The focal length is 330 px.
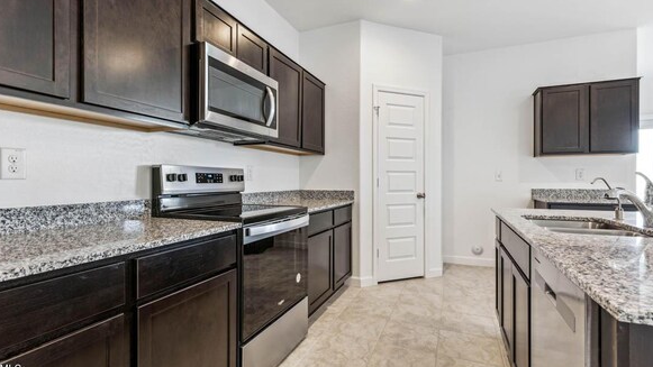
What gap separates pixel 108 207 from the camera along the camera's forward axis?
158 centimetres

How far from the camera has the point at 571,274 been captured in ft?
2.65

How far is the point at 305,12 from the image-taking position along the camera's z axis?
10.5 ft

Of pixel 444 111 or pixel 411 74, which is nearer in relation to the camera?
pixel 411 74

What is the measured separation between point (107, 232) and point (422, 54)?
11.3 feet

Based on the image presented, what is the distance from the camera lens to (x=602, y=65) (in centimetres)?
380

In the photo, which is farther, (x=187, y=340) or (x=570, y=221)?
(x=570, y=221)

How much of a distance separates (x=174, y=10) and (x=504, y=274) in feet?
7.66

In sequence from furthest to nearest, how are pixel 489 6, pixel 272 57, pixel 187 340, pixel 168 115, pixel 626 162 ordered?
pixel 626 162
pixel 489 6
pixel 272 57
pixel 168 115
pixel 187 340

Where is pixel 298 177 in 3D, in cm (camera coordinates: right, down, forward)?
(-31, -6, 357)

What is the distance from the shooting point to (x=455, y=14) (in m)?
3.28

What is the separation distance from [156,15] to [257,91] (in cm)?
77

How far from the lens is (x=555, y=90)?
3687 mm

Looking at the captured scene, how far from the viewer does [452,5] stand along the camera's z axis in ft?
10.2

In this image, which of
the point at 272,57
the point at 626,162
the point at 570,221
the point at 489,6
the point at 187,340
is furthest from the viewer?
the point at 626,162

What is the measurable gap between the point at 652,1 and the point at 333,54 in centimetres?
289

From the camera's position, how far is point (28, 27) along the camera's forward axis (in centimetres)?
104

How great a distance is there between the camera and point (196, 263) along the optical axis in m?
1.32

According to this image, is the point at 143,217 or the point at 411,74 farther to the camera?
the point at 411,74

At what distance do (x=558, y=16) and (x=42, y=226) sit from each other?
4397 mm

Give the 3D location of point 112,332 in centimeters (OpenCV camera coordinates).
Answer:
(-66, 46, 101)

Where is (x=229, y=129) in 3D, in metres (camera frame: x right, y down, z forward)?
(-0.57, -0.32, 1.94)

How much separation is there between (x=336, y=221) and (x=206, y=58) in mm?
1743
